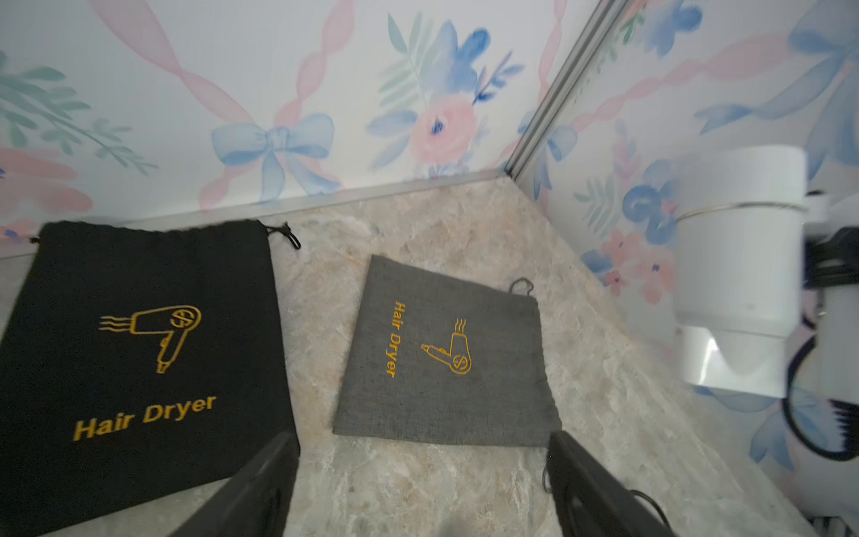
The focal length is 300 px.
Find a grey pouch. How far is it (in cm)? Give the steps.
Position in the image: (445, 368)
Opposite edges: (351, 343), (549, 389)
Apparent span = √((549 − 351)² + (389 − 343)²) = 203 px
Actual span ≈ 24.6 cm
Depth = focal length × actual span / apparent span = 300 × 24.6 / 203 = 36.4 cm
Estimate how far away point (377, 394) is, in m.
0.317
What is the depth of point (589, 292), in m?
0.526
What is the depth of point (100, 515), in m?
0.209
